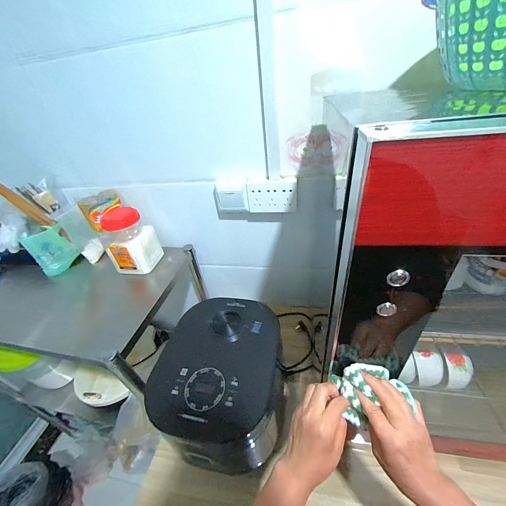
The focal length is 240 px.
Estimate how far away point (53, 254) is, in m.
0.698
